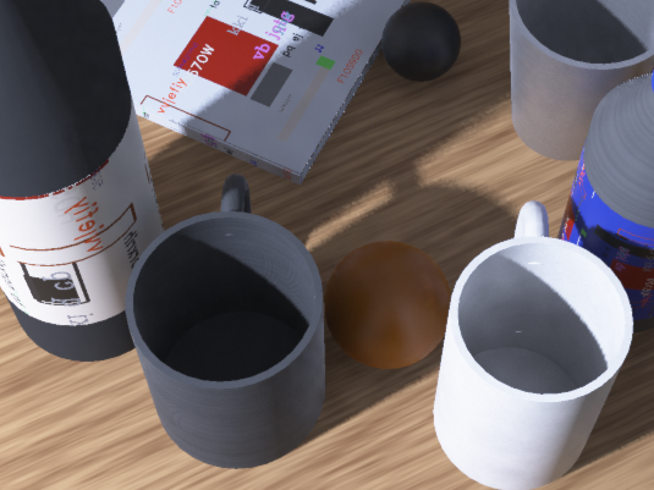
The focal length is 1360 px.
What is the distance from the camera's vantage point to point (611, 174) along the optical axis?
52.8cm

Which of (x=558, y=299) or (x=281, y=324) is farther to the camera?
(x=281, y=324)

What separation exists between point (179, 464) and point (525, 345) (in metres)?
0.16

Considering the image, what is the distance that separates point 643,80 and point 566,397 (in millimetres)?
127

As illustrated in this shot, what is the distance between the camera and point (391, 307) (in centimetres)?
57.4

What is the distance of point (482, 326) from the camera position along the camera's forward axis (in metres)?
0.59

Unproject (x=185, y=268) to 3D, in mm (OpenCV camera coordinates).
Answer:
(-60, 10, 576)

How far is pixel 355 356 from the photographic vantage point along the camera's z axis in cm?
59.2

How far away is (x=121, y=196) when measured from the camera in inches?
20.57

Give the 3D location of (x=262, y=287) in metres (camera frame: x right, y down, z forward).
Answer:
(-0.029, 0.019, 0.602)

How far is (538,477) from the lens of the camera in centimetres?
57.7

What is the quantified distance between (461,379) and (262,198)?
0.584 ft

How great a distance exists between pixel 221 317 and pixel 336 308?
0.07 meters

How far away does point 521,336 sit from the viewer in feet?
1.99

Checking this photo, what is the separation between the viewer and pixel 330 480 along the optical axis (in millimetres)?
594
